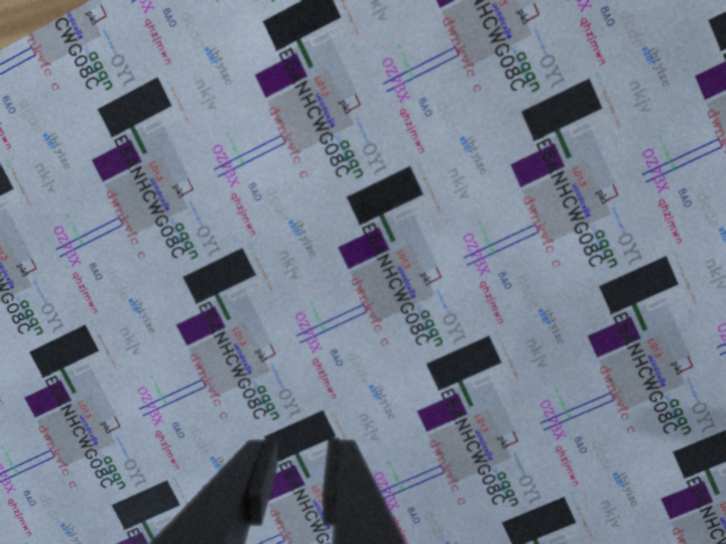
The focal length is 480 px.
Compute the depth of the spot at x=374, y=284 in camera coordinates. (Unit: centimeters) It's roughly 12.9cm from the lens.
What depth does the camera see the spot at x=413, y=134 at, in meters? That's 0.124m.
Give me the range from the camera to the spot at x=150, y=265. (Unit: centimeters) Approximately 13.1cm.
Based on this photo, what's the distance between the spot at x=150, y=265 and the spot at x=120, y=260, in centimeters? 0.9cm or so.
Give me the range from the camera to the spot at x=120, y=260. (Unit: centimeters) 13.1cm from the camera.
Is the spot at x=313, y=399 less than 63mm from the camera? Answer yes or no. no
